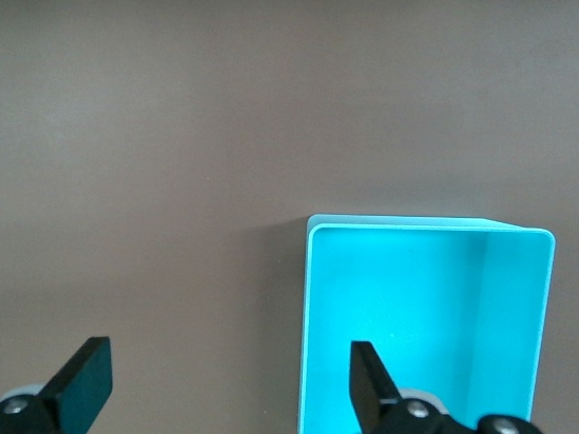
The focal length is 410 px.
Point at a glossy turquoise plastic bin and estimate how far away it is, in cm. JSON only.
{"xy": [446, 294], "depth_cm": 50.6}
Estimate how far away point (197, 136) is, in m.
0.482
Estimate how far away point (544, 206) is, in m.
0.491
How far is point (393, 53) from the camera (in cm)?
46.7
